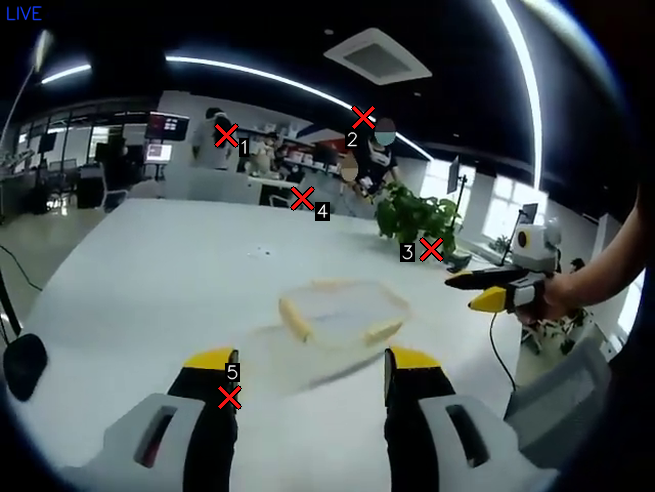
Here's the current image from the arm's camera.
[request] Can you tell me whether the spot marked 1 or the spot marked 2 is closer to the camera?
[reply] the spot marked 1
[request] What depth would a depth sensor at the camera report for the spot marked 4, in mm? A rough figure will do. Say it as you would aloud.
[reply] two thousand seven hundred seventy-eight millimetres
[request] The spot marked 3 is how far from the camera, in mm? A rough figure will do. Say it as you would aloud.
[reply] seven hundred seventy-three millimetres
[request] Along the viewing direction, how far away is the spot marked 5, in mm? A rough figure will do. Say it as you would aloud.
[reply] sixty-six millimetres
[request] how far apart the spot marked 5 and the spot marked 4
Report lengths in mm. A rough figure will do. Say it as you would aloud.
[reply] two thousand eight hundred twelve millimetres
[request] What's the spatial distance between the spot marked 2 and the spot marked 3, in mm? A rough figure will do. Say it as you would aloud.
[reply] five thousand forty millimetres
